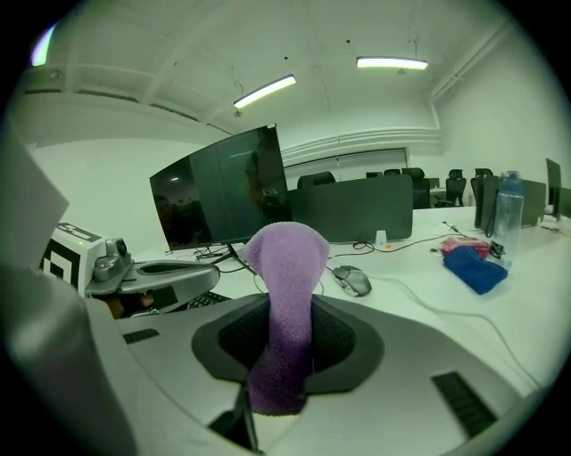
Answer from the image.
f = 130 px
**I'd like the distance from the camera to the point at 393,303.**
8.2 inches.

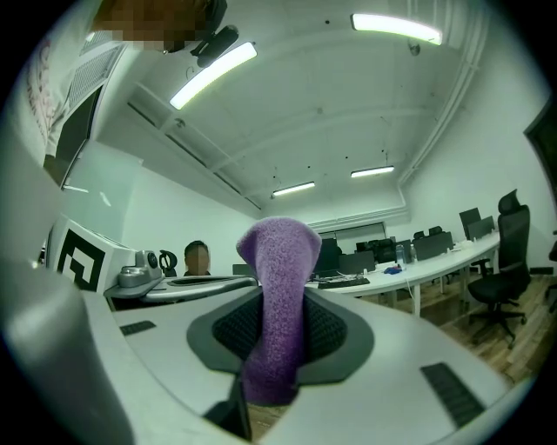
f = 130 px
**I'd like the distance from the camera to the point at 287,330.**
3.0 inches.

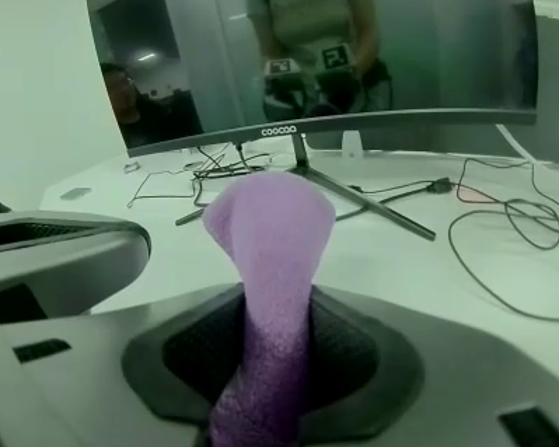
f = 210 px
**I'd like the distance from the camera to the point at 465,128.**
10.7 inches.

